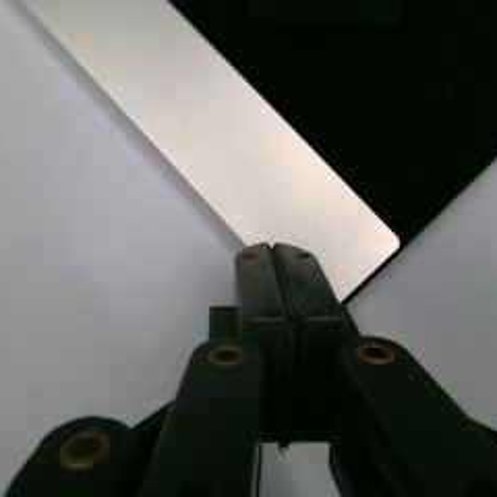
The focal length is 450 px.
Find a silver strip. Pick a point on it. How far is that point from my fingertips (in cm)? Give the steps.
Where the fingertips would meet: pixel (269, 274), depth ≈ 11.2 cm
Silver strip: pixel (241, 156), depth ≈ 15.6 cm
Forward = object depth - fingertip depth = 15.6 - 11.2 = 4.4 cm
Right of the fingertips ≈ -0.6 cm
Down from the fingertips ≈ -3.8 cm
Straight-line distance = √(forward² + right² + down²) = √(4.4² + (-0.6)² + (-3.8)²) = 5.8 cm
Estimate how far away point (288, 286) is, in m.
0.088
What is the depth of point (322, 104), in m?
0.156
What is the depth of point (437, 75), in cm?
15.7
